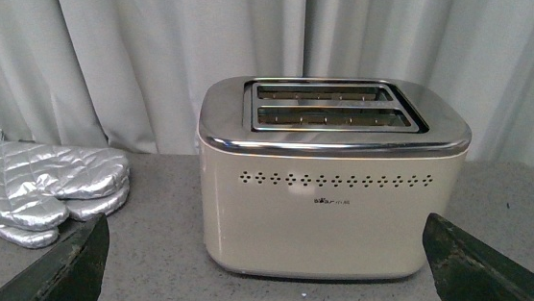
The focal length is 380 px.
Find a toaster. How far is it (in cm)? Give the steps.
Pixel: (326, 173)
Opposite edges: (201, 176), (455, 180)
Apparent span = √((455 - 201)² + (180 - 176)²) = 254 px
Physical span ≈ 22.9 cm
Depth = focal length × physical span / apparent span = 380 × 22.9 / 254 = 34.3 cm
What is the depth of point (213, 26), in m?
0.50
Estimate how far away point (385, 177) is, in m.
0.33
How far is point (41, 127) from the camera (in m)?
0.62
